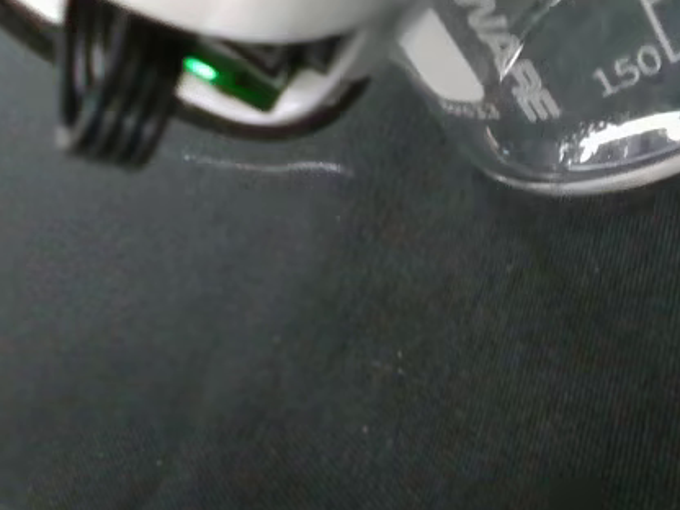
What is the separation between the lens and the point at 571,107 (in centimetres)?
14.0

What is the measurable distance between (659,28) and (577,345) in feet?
0.140

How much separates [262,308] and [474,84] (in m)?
0.060

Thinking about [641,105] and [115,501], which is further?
[115,501]

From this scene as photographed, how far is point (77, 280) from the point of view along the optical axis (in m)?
0.226

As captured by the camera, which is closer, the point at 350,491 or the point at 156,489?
the point at 350,491

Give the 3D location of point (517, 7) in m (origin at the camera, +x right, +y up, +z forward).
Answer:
(0.023, 0.032, 0.131)

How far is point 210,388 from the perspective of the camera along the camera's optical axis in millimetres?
171

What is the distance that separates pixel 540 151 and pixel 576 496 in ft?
0.172

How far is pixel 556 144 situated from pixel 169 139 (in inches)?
4.84

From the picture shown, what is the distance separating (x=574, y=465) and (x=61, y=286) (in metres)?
0.144

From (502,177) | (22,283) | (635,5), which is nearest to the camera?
(635,5)

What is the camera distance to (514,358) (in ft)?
0.443

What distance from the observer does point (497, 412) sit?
0.131 m

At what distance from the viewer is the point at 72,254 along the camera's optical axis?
236mm

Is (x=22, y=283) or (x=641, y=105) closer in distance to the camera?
(x=641, y=105)

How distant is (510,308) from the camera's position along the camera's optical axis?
14.1cm

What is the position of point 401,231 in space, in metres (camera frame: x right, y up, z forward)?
(0.010, 0.004, 0.167)

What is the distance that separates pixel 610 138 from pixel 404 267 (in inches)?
1.52

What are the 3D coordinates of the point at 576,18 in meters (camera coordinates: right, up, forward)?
(0.031, 0.031, 0.132)

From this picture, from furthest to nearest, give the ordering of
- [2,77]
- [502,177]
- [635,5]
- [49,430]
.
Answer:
[2,77]
[49,430]
[502,177]
[635,5]

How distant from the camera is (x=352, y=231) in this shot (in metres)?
0.175

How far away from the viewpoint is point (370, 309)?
15.9 centimetres
